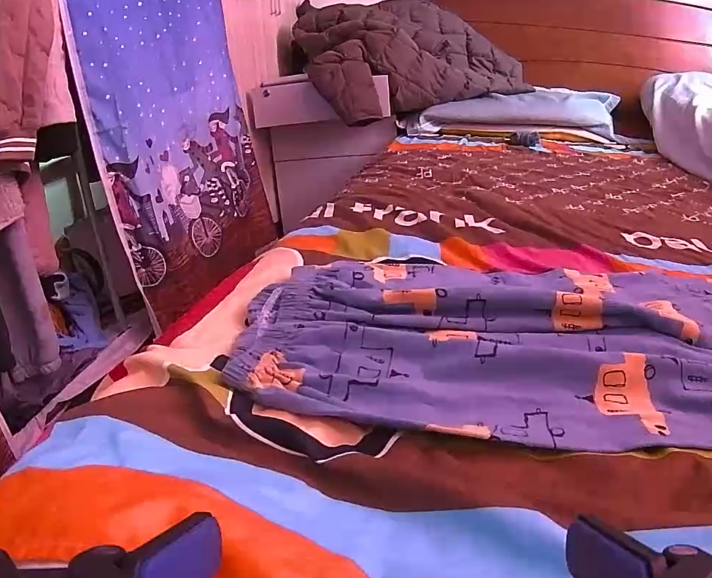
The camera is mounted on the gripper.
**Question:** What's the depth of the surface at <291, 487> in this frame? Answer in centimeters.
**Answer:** Maybe 26 cm.

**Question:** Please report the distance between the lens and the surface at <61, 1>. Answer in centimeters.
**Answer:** The surface at <61, 1> sits about 74 cm away.

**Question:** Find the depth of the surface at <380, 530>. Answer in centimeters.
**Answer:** The surface at <380, 530> sits about 23 cm away.

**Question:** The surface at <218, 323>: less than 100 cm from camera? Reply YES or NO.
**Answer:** YES

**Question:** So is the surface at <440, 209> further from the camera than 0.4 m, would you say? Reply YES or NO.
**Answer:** YES

